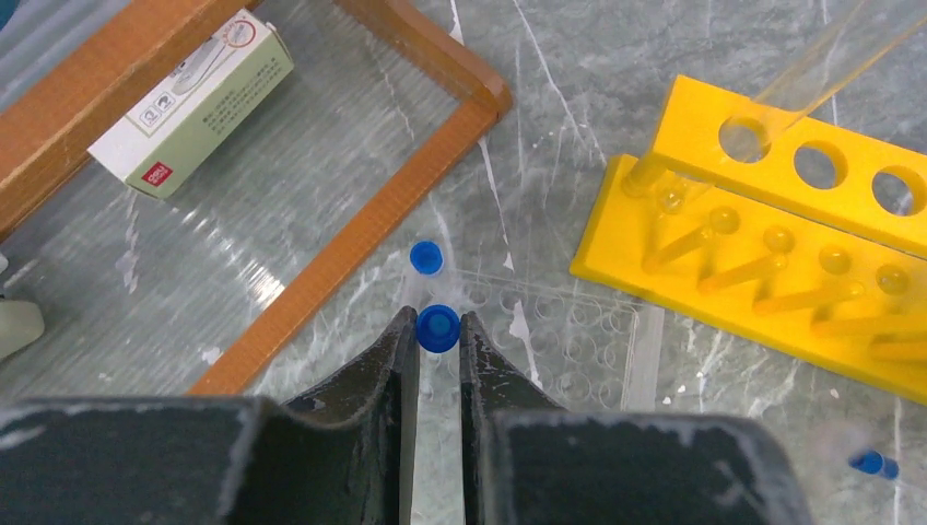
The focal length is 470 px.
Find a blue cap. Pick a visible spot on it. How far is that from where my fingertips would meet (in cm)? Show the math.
Where the fingertips would meet: at (443, 321), depth ≈ 14.9 cm
Blue cap: at (438, 322), depth ≈ 13.2 cm
Forward = object depth − fingertip depth = 13.2 − 14.9 = -1.7 cm
Right of the fingertips ≈ 0.0 cm
Down from the fingertips ≈ -0.2 cm
Straight-line distance = √(forward² + right² + down²) = √((-1.7)² + 0.0² + (-0.2)²) = 1.7 cm
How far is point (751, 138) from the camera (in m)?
0.195
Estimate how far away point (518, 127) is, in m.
0.297
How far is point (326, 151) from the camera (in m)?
0.295
